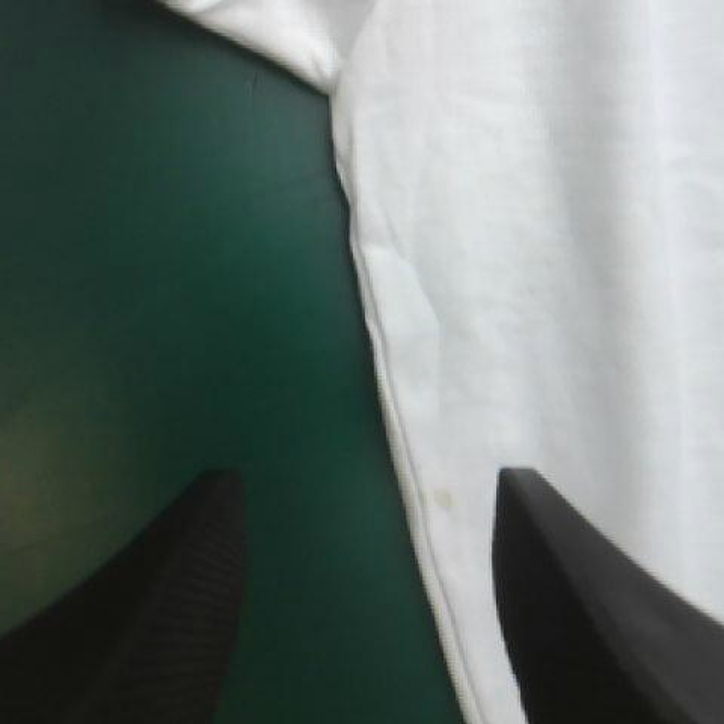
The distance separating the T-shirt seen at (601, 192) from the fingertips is 4 inches.
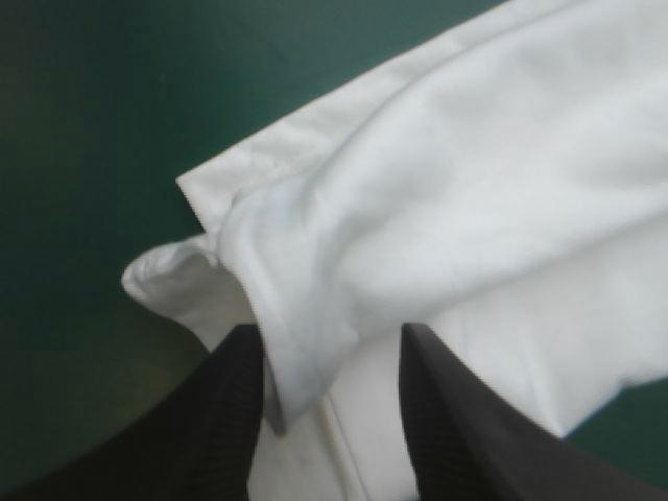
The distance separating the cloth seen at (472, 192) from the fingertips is 4 inches.
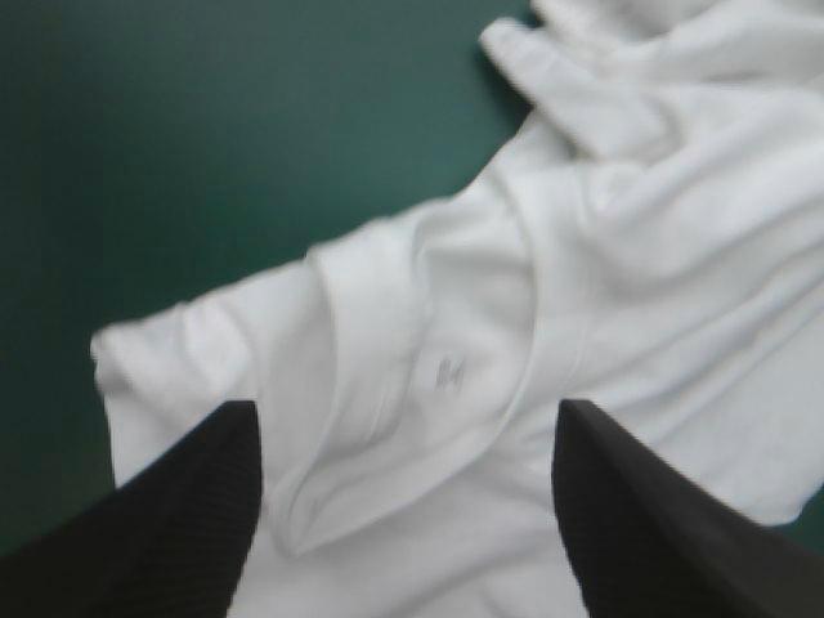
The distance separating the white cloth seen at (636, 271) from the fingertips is 6 inches.
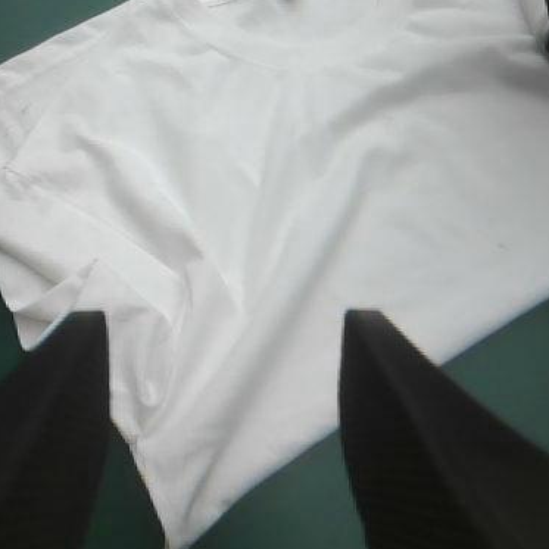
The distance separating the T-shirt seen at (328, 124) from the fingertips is 15 inches.
